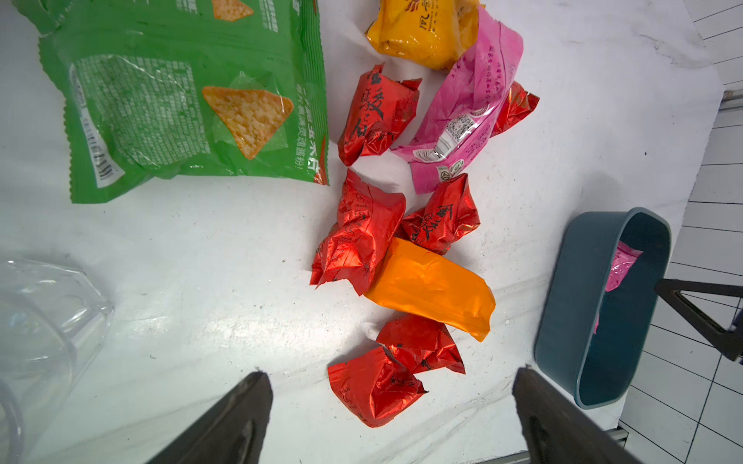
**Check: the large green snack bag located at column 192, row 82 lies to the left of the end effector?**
Yes

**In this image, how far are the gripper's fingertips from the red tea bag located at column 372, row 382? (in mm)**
136 millimeters

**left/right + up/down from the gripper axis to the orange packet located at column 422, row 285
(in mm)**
35 millimeters right, 46 millimeters down

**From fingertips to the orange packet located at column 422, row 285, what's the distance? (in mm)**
124 millimeters

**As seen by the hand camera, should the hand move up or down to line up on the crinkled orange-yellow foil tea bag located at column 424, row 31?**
Up

